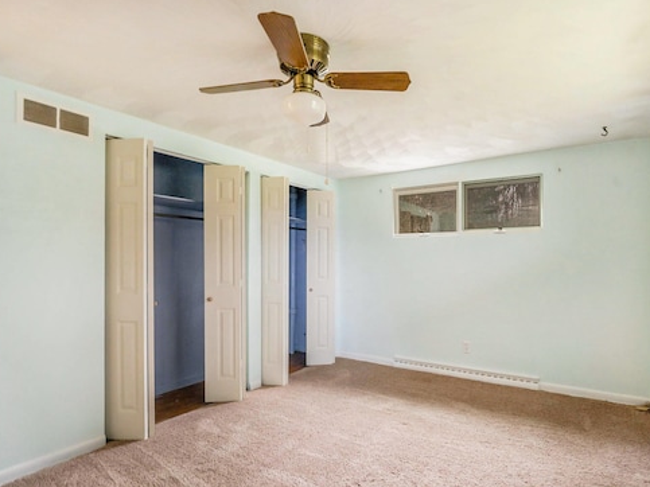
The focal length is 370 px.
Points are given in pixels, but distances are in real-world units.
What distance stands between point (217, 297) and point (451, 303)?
252 centimetres

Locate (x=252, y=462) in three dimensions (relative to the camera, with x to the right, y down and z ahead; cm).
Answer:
(-46, 144, 244)

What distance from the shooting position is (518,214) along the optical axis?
12.2 feet

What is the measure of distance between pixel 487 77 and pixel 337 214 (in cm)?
318

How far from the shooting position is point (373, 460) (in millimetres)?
2371

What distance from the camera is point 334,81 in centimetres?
188

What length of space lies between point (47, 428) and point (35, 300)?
840 millimetres

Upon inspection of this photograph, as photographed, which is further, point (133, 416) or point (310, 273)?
point (310, 273)

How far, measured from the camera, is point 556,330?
11.1 ft

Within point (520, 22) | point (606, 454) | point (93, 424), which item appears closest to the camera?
point (520, 22)

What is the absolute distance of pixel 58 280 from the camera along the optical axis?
2.70m

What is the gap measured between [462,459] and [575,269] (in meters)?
2.17

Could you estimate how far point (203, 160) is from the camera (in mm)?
3714

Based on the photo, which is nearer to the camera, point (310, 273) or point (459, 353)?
point (459, 353)

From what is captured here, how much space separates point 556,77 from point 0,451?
400 centimetres

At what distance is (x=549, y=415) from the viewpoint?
2890 millimetres

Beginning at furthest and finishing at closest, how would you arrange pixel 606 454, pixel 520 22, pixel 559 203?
pixel 559 203
pixel 606 454
pixel 520 22

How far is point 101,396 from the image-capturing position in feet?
9.43

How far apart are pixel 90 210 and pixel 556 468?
3.60m

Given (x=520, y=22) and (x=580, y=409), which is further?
(x=580, y=409)

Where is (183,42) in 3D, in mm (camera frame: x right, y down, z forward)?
(-690, -1004, 2003)

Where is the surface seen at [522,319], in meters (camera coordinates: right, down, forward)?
(2.05, 0.79, 3.59)

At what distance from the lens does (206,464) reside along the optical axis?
2446 millimetres
